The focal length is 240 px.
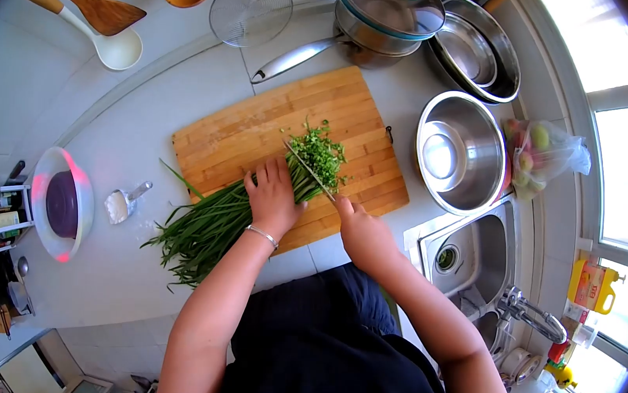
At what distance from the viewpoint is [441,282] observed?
2.395ft

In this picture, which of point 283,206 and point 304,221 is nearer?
point 283,206

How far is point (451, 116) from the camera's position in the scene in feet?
1.46

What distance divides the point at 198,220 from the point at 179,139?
180 millimetres

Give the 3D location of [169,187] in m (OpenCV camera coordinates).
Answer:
(-0.318, -0.021, 0.464)

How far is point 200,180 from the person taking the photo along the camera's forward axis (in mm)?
455

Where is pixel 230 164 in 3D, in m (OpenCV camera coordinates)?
(-0.167, -0.064, 0.459)

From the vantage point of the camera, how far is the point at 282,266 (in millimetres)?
501

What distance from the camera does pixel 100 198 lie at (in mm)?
441

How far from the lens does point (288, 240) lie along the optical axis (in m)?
0.48

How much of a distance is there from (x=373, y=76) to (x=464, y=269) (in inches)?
28.60

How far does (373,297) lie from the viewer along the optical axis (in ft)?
1.38

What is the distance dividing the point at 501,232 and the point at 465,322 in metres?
0.51

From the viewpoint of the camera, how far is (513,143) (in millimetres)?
469

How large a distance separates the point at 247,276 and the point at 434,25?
51.0cm

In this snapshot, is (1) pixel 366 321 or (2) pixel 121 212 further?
(2) pixel 121 212

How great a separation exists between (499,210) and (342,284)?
1.772 ft

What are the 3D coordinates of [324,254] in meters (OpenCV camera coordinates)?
(0.024, 0.126, 0.509)

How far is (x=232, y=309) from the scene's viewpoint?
28.1 centimetres

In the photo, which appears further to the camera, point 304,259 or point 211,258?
point 304,259

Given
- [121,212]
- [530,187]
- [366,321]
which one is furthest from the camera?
[530,187]

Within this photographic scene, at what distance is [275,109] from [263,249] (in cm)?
27.9

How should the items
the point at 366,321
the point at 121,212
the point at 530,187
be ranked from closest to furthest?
1. the point at 366,321
2. the point at 121,212
3. the point at 530,187
